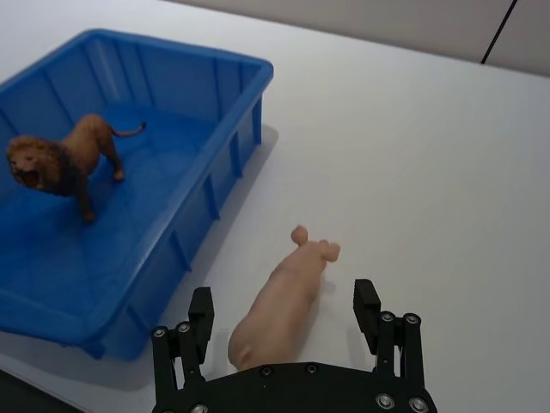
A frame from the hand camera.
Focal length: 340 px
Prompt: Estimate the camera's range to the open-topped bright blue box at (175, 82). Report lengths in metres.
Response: 0.313 metres from the camera.

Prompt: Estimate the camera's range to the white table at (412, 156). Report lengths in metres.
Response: 0.318 metres from the camera.

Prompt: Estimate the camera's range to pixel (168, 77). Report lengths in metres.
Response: 0.311 metres from the camera.

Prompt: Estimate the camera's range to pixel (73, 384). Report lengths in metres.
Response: 0.186 metres from the camera.

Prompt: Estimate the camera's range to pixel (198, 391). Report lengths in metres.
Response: 0.105 metres from the camera.

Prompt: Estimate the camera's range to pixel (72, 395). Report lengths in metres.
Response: 0.182 metres from the camera.

